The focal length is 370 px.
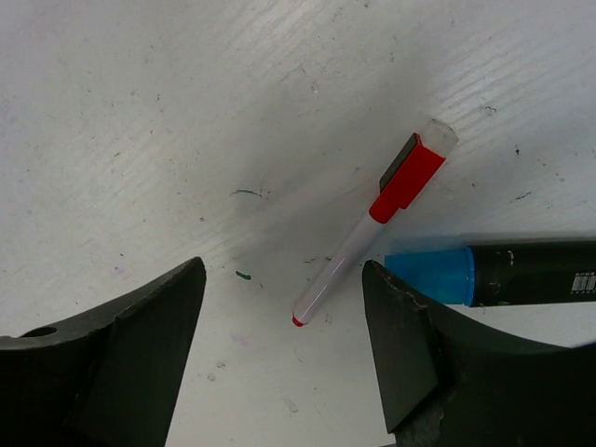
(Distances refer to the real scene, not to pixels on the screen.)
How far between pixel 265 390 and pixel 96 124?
0.17 m

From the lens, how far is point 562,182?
13.2cm

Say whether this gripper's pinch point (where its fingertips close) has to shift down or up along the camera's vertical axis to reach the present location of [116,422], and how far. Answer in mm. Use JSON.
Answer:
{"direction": "down", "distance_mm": 26}

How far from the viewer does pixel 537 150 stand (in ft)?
0.42

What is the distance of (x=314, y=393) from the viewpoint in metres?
0.22

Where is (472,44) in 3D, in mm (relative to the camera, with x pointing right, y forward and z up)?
(56, 116, 59)

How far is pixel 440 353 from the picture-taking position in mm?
72

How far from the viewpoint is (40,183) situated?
17.2 centimetres

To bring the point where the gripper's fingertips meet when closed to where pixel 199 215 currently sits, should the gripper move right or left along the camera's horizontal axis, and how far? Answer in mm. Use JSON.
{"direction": "left", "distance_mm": 39}

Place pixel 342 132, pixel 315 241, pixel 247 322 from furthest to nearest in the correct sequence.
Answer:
pixel 247 322, pixel 315 241, pixel 342 132

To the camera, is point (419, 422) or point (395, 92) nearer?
point (419, 422)

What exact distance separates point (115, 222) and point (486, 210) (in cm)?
16.7

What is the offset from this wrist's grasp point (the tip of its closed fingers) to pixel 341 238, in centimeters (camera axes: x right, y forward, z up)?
(2.5, 1.1, 1.2)

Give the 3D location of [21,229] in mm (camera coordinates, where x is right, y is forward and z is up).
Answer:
(-145, 189, 0)

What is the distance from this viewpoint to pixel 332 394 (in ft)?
0.70

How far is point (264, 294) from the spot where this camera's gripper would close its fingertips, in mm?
39

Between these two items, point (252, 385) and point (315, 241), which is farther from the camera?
point (252, 385)

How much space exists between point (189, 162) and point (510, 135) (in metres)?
0.12

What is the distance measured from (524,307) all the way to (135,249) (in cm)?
18.6

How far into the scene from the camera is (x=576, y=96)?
118 mm

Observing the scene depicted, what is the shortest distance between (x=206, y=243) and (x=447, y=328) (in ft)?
0.40

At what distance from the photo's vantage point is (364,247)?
16.0 centimetres

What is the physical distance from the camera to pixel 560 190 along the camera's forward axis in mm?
134

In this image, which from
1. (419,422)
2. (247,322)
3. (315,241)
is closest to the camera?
(419,422)

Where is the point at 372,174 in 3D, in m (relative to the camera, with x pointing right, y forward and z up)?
(0.029, 0.143, 0.021)

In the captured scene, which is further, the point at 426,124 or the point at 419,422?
the point at 426,124

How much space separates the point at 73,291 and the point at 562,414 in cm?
23.0
